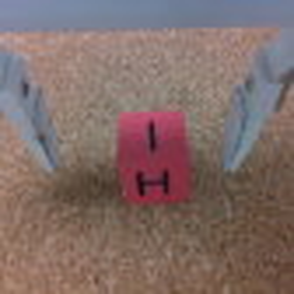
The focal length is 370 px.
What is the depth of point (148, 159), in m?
0.162
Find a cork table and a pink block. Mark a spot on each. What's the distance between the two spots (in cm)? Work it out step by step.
Cork table: pixel (71, 246), depth ≈ 18.6 cm
Pink block: pixel (155, 159), depth ≈ 16.2 cm
Difference across the image ≈ 6.1 cm
Depth difference = 18.6 − 16.2 = 2.4 cm
Distance = √(difference across the image² + depth difference²) = √(6.1² + 2.4²) = 6.6 cm
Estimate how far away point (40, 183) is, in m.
0.213
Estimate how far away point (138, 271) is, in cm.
17.5
